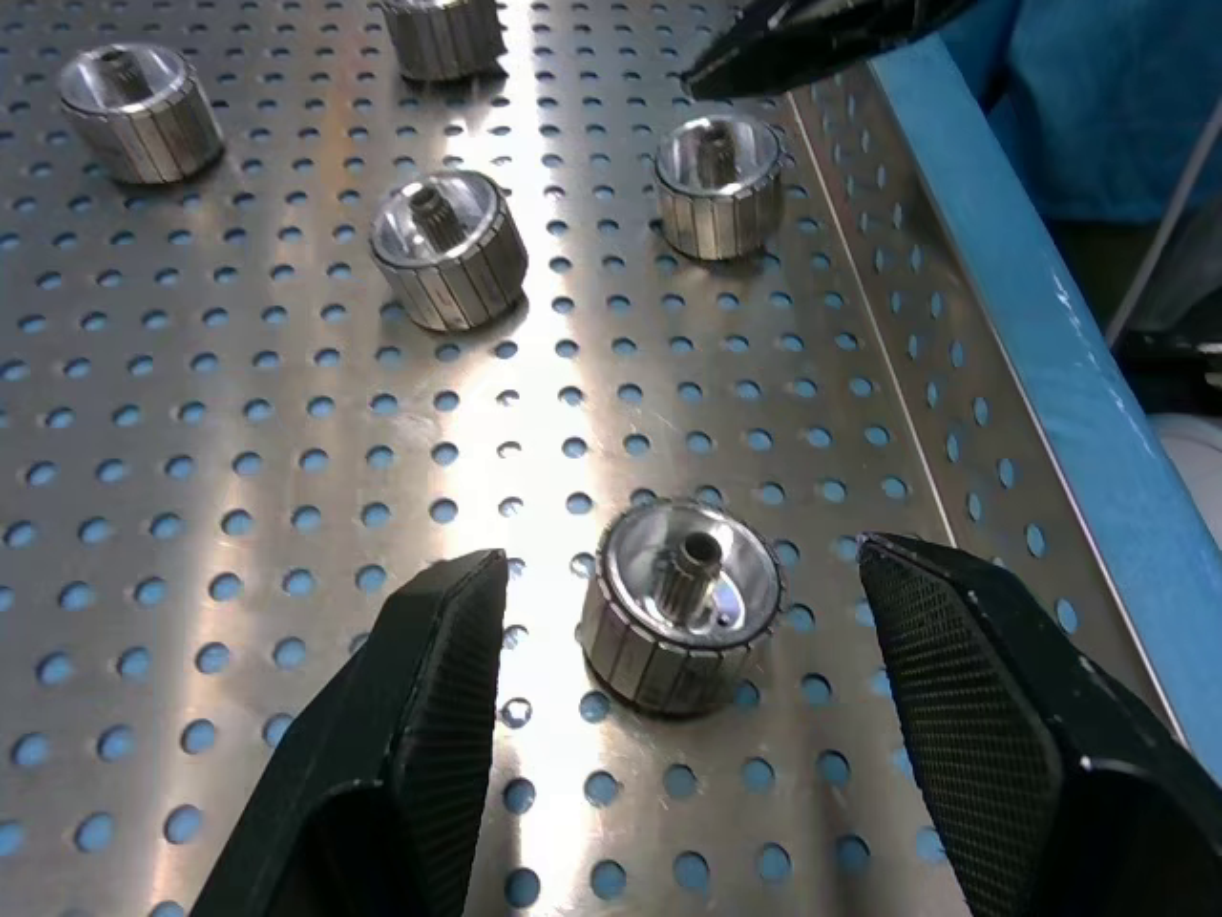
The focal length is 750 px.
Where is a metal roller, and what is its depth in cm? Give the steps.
Position in the image: (684, 593)
Endpoints: (642, 710), (714, 508)
Apparent span = sqrt((714 - 642)^2 + (710 - 508)^2) = 214 px
Real span: about 4.0 cm
Distance from the camera = focal length * real span / apparent span = 750 * 4.0 / 214 = 14.0 cm
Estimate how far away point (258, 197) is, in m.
0.233
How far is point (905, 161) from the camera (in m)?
0.221
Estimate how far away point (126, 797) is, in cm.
14.3
